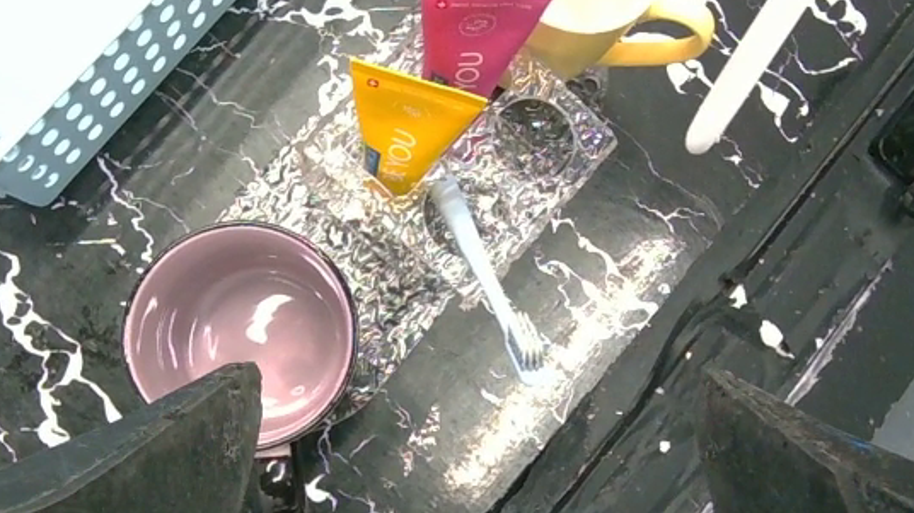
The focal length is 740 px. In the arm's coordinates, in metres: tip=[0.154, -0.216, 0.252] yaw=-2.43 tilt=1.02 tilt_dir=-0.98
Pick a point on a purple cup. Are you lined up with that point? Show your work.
Purple cup: at (241, 295)
Where the gripper would land if lowered vertically: (394, 389)
Offset right in the picture ≈ -0.073 m
Offset up in the picture ≈ 0.042 m
Picture right, in the arm's axes = (cos(yaw), sin(yaw)) = (cos(-2.43), sin(-2.43)) = (-0.757, -0.653)
Picture up, in the arm's axes = (-sin(yaw), cos(yaw)) = (0.653, -0.757)
Move = offset right × picture right + offset up × picture up = -0.073 × (-0.757, -0.653) + 0.042 × (0.653, -0.757) = (0.083, 0.016) m
Target = tip + move = (0.154, -0.216) + (0.083, 0.016) = (0.237, -0.200) m
Length of the move = √(0.083² + 0.016²) = 0.085 m
Lined up (within 0.02 m)? 0.085 ≥ 0.02, so no
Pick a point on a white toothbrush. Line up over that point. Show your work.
White toothbrush: at (452, 212)
Where the gripper would land if lowered vertically: (394, 389)
Offset right in the picture ≈ 0.017 m
Offset up in the picture ≈ 0.074 m
Picture right, in the arm's axes = (cos(yaw), sin(yaw)) = (cos(-2.43), sin(-2.43)) = (-0.757, -0.653)
Picture up, in the arm's axes = (-sin(yaw), cos(yaw)) = (0.653, -0.757)
Move = offset right × picture right + offset up × picture up = 0.017 × (-0.757, -0.653) + 0.074 × (0.653, -0.757) = (0.035, -0.067) m
Target = tip + move = (0.154, -0.216) + (0.035, -0.067) = (0.189, -0.283) m
Length of the move = √(0.035² + (-0.067)²) = 0.076 m
Already lined up (within 0.02 m)? 0.076 ≥ 0.02, so no
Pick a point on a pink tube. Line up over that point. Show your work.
Pink tube: at (476, 19)
Where the gripper would land if lowered vertically: (394, 389)
Offset right in the picture ≈ 0.017 m
Offset up in the picture ≈ 0.131 m
Picture right, in the arm's axes = (cos(yaw), sin(yaw)) = (cos(-2.43), sin(-2.43)) = (-0.757, -0.653)
Picture up, in the arm's axes = (-sin(yaw), cos(yaw)) = (0.653, -0.757)
Move = offset right × picture right + offset up × picture up = 0.017 × (-0.757, -0.653) + 0.131 × (0.653, -0.757) = (0.073, -0.110) m
Target = tip + move = (0.154, -0.216) + (0.073, -0.110) = (0.227, -0.326) m
Length of the move = √(0.073² + (-0.110)²) = 0.132 m
Already lined up (within 0.02 m)? 0.132 ≥ 0.02, so no
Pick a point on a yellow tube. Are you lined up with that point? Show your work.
Yellow tube: at (416, 113)
Where the gripper would land if lowered vertically: (394, 389)
Offset right in the picture ≈ -0.004 m
Offset up in the picture ≈ 0.095 m
Picture right, in the arm's axes = (cos(yaw), sin(yaw)) = (cos(-2.43), sin(-2.43)) = (-0.757, -0.653)
Picture up, in the arm's axes = (-sin(yaw), cos(yaw)) = (0.653, -0.757)
Move = offset right × picture right + offset up × picture up = -0.004 × (-0.757, -0.653) + 0.095 × (0.653, -0.757) = (0.065, -0.069) m
Target = tip + move = (0.154, -0.216) + (0.065, -0.069) = (0.219, -0.285) m
Length of the move = √(0.065² + (-0.069)²) = 0.095 m
Lined up (within 0.02 m)? 0.095 ≥ 0.02, so no
